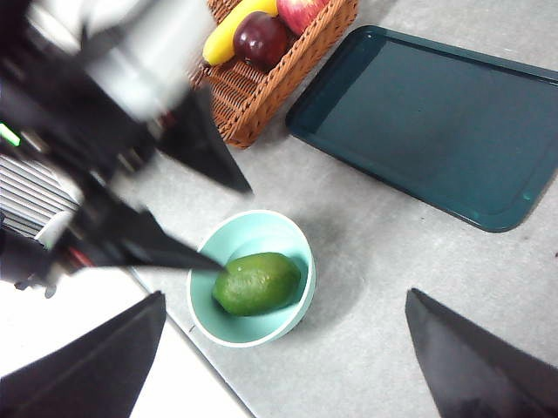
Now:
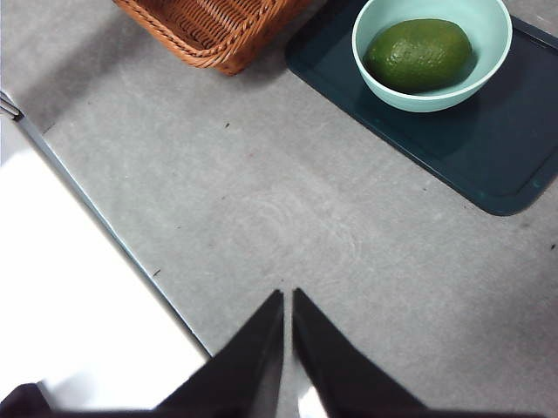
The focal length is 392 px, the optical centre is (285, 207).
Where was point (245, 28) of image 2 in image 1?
[245, 108]
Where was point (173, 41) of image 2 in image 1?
hidden
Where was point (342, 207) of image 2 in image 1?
[348, 246]
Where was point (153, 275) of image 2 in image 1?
[188, 331]
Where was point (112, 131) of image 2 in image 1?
[151, 210]
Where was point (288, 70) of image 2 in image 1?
[290, 136]
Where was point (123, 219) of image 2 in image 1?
[162, 284]
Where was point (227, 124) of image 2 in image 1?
hidden
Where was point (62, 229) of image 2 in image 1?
[113, 299]
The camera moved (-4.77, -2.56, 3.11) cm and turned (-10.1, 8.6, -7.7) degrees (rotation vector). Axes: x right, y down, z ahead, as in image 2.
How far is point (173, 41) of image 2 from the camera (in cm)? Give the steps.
In image 1: hidden, so can't triangulate
Depth by eye ≈ 36.8 cm
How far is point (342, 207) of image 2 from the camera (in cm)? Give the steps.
In image 1: (348, 246)
Lens distortion: small
Corrected for the turn = (348, 246) rotated by (10.1, -8.6, 7.7) degrees = (287, 181)
Disparity in x = 287 − 342 = -55 px
Pixels from centre = 287 − 285 = 2 px
Depth = (focal length × move right − pixels from centre × move ahead) / disparity = (392 × (-4.77) − 2 × 3.11) / (-55) = (-1869.84 − 6.22) / (-55) = -1876.06 / (-55) = 34.1 cm
